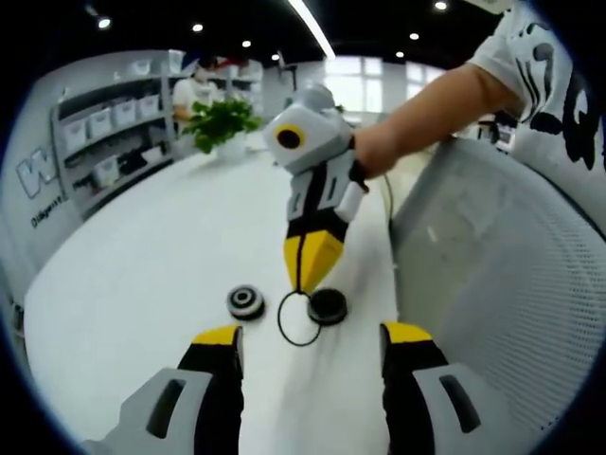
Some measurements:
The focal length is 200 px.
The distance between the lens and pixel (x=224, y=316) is 8 in.
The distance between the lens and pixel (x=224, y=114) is 26 in.
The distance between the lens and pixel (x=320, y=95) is 6 in.
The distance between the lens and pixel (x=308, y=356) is 7 in.
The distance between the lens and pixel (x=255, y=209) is 16 in.
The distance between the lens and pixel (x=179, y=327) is 7 in.
